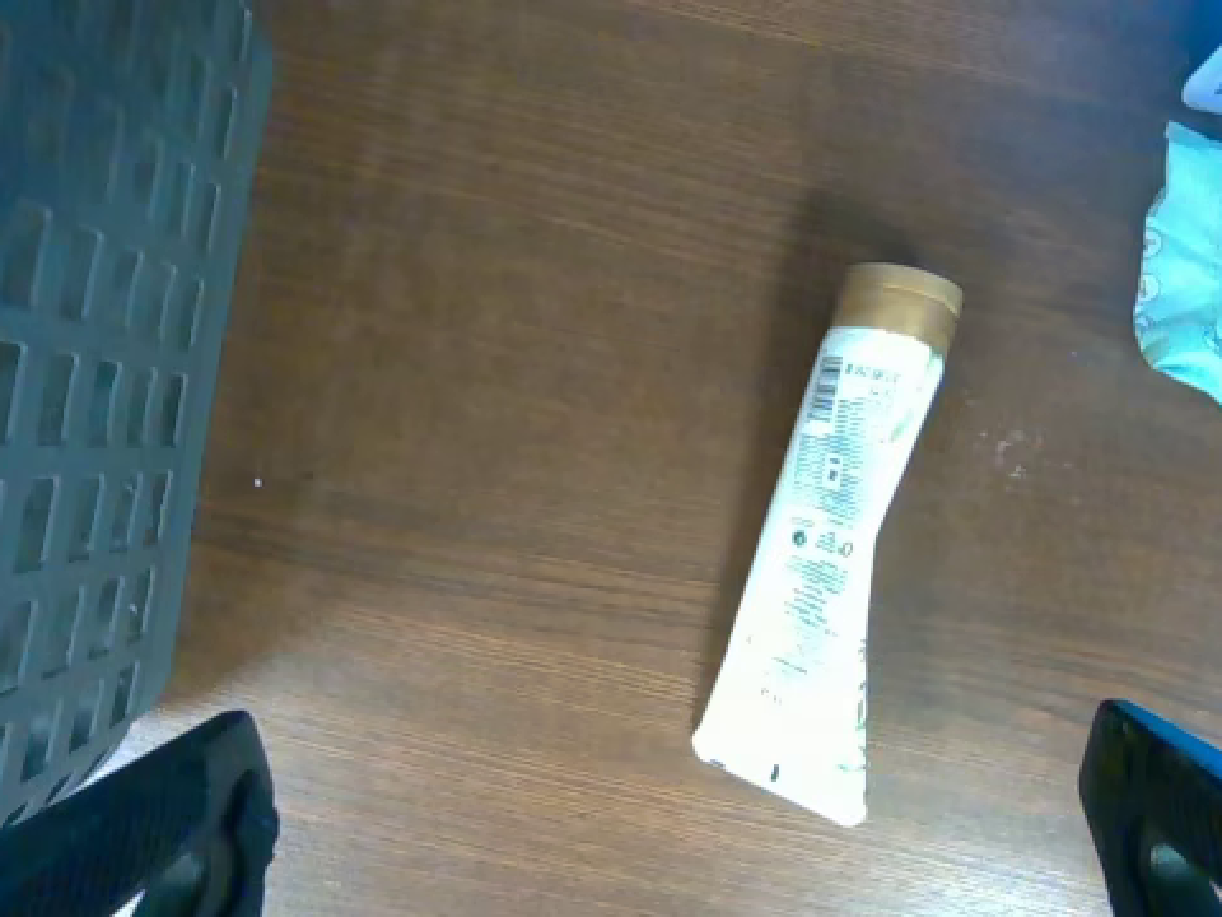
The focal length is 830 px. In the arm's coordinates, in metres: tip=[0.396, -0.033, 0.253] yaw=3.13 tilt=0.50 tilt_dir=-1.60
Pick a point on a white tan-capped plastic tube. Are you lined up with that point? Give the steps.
White tan-capped plastic tube: pixel (785, 717)
Where the gripper would land: (671, 563)
Gap right in the image ≈ 0.046 m
Gap up in the image ≈ -0.056 m
Image right, in the arm's axes = (cos(yaw), sin(yaw)) = (cos(3.13), sin(3.13)) = (-1.000, 0.012)
Image up, in the arm's axes = (-sin(yaw), cos(yaw)) = (-0.012, -1.000)
Move = gap right × image right + gap up × image up = 0.046 × (-1.000, 0.012) + (-0.056) × (-0.012, -1.000) = (-0.045, 0.057) m
Target = tip + move = (0.396, -0.033) + (-0.045, 0.057) = (0.351, 0.024) m
Length of the move = √((-0.045)² + 0.057²) = 0.073 m
Lined up (within 0.02 m)? 0.073 ≥ 0.02, so no
